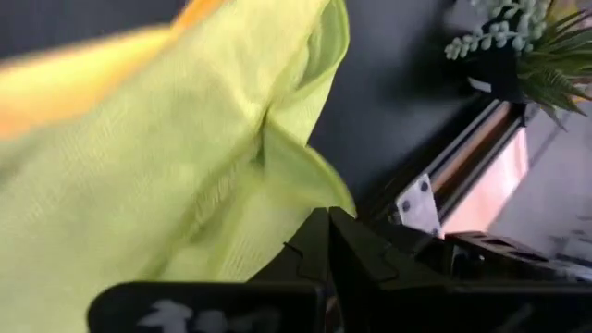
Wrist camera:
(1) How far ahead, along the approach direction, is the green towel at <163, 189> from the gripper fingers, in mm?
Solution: 26
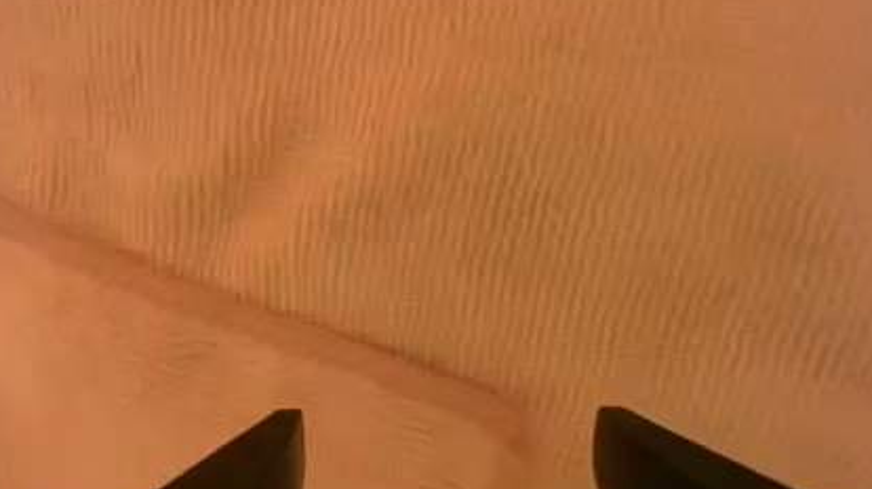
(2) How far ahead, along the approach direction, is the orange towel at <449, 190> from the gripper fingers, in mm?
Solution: 23
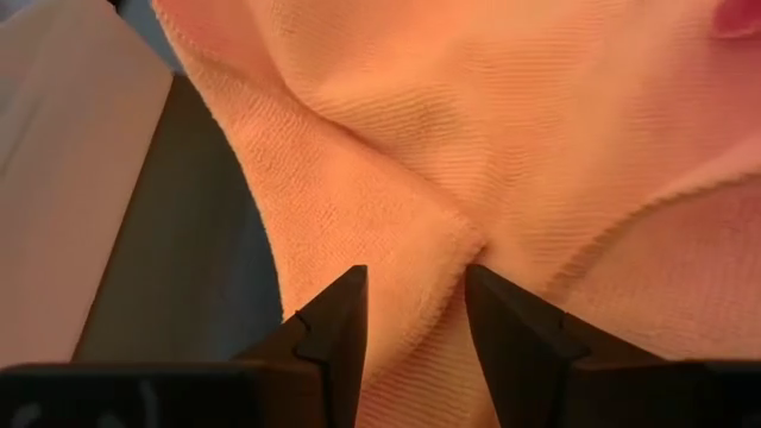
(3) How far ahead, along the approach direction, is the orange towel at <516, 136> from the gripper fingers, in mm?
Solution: 34
